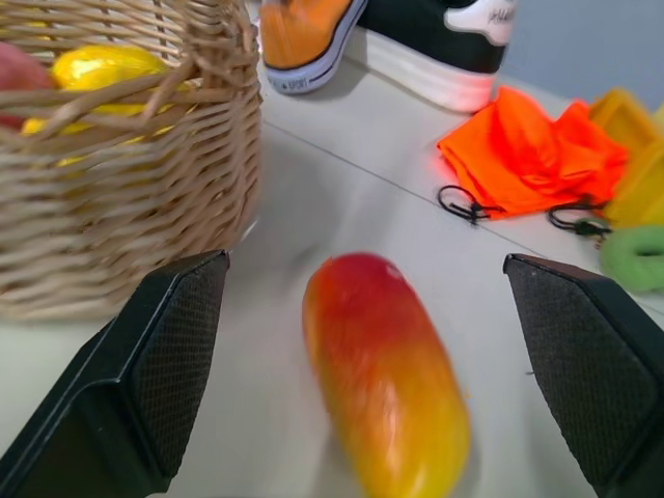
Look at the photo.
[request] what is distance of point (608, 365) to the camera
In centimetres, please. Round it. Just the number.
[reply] 6
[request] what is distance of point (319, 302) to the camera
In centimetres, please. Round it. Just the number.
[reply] 18
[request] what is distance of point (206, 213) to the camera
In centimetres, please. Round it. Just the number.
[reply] 18
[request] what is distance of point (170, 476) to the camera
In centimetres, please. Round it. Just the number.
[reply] 7
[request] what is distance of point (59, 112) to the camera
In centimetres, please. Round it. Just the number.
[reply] 11
